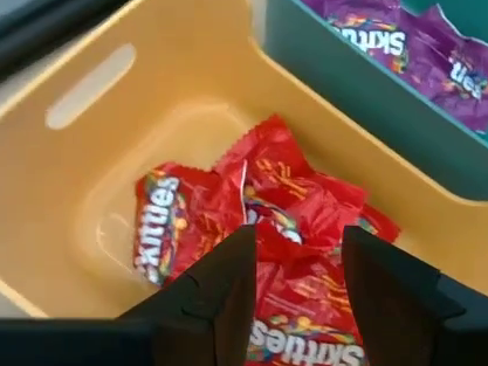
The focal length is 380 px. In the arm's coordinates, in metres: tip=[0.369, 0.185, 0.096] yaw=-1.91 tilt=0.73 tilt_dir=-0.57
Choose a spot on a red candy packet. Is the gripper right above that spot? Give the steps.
Red candy packet: at (297, 311)
Where the gripper would land: (263, 270)
Offset right in the picture ≈ 0.016 m
Offset up in the picture ≈ -0.018 m
Picture right, in the arm's axes = (cos(yaw), sin(yaw)) = (cos(-1.91), sin(-1.91)) = (-0.333, -0.943)
Picture up, in the arm's axes = (-sin(yaw), cos(yaw)) = (0.943, -0.333)
Move = offset right × picture right + offset up × picture up = 0.016 × (-0.333, -0.943) + (-0.018) × (0.943, -0.333) = (-0.022, -0.009) m
Goal = tip + move = (0.369, 0.185) + (-0.022, -0.009) = (0.347, 0.176) m
Length of the move = √((-0.022)² + (-0.009)²) = 0.024 m
Lined up (within 0.02 m)? 0.024 ≥ 0.02, so no
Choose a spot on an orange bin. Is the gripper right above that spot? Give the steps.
Orange bin: at (34, 184)
Where the gripper would land: (263, 270)
Offset right in the picture ≈ -0.096 m
Offset up in the picture ≈ 0.028 m
Picture right, in the arm's axes = (cos(yaw), sin(yaw)) = (cos(-1.91), sin(-1.91)) = (-0.333, -0.943)
Picture up, in the arm's axes = (-sin(yaw), cos(yaw)) = (0.943, -0.333)
Move = offset right × picture right + offset up × picture up = -0.096 × (-0.333, -0.943) + 0.028 × (0.943, -0.333) = (0.058, 0.081) m
Goal = tip + move = (0.369, 0.185) + (0.058, 0.081) = (0.427, 0.266) m
Length of the move = √(0.058² + 0.081²) = 0.100 m
Lined up (within 0.02 m)? 0.100 ≥ 0.02, so no
